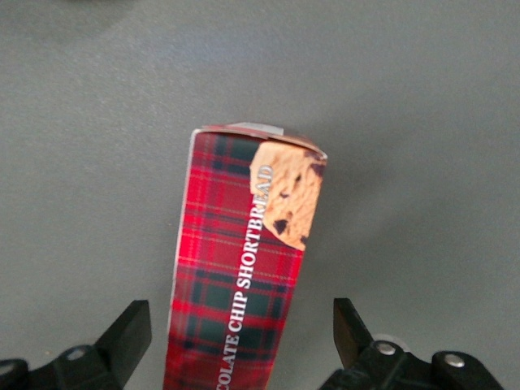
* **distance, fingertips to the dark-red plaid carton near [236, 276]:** 2.2 inches
